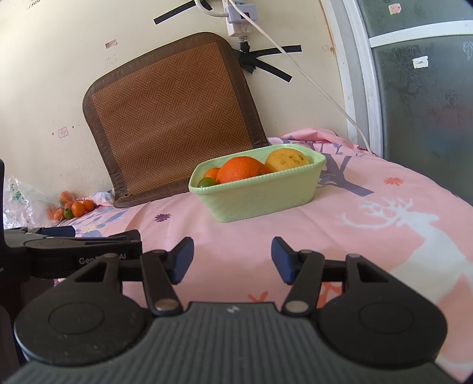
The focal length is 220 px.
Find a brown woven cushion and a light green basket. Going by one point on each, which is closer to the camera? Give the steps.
Brown woven cushion: pixel (178, 107), depth ~ 44.9 cm
Light green basket: pixel (278, 191), depth ~ 24.2 cm
Compare the depths: 24.2 < 44.9
Closer to the camera: light green basket
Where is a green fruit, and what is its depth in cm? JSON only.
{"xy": [207, 182], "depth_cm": 25.6}
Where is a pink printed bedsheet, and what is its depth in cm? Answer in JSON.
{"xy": [372, 207], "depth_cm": 21.2}
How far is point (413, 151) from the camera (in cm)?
33.4
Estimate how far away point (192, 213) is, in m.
0.306
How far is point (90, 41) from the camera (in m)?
0.366
